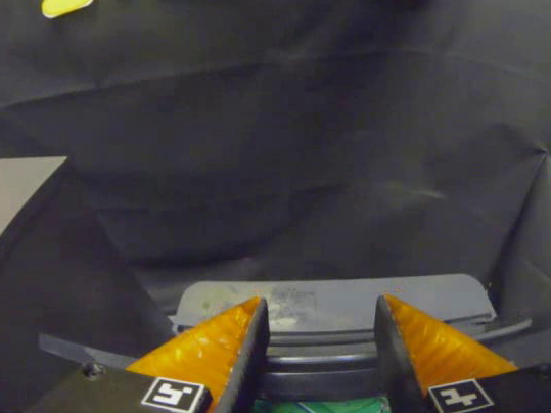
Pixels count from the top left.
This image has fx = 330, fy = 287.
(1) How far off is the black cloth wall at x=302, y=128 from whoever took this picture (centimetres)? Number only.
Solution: 59.8
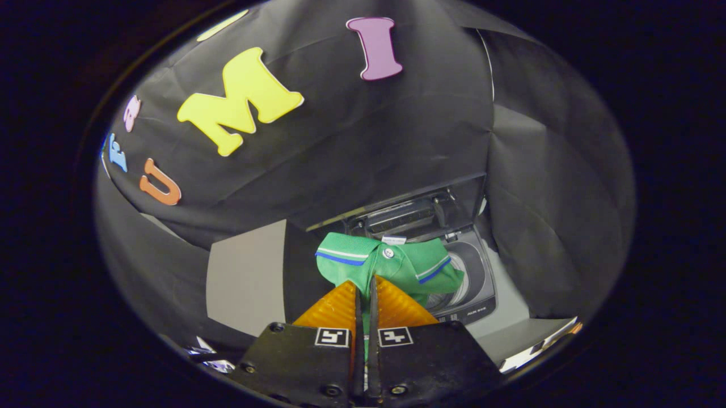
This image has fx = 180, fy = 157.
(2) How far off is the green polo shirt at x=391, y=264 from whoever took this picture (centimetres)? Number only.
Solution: 14.6
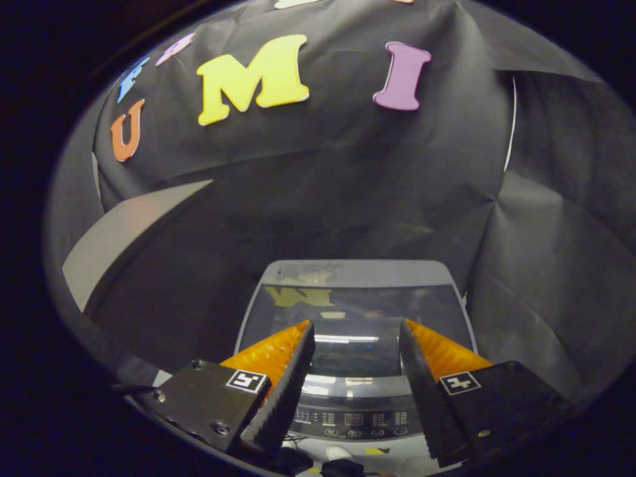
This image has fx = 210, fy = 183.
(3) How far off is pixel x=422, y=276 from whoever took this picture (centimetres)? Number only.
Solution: 31.6
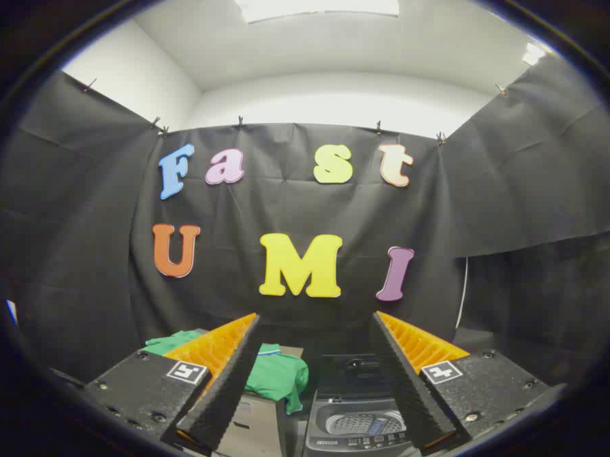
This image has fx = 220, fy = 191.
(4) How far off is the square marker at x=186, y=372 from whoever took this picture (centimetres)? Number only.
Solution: 6.1
